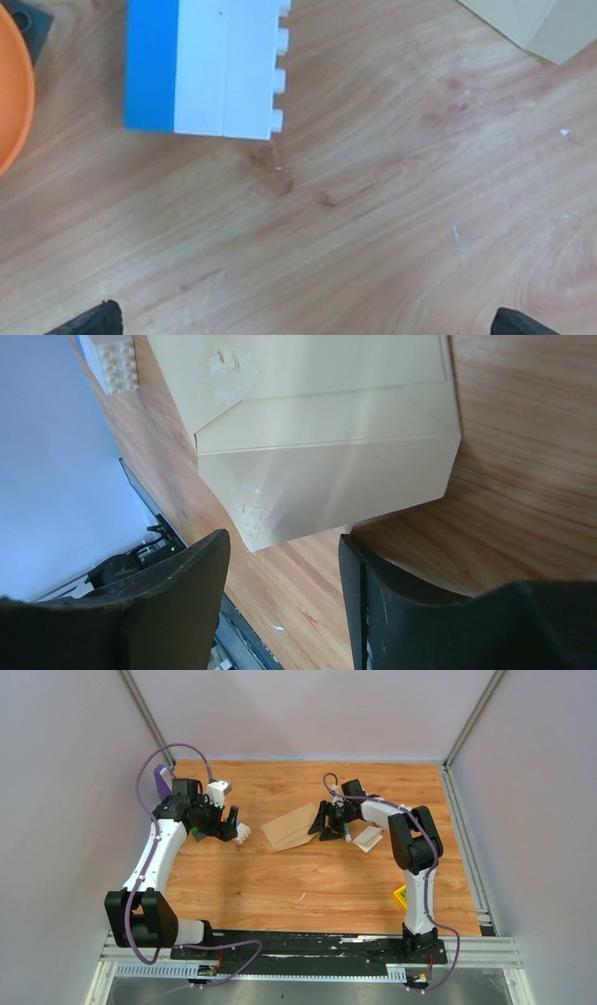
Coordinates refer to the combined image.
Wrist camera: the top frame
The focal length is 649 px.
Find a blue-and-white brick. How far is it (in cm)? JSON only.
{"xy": [205, 50], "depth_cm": 25.0}
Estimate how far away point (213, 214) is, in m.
0.29
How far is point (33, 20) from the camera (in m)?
0.26
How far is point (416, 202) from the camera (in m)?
0.30
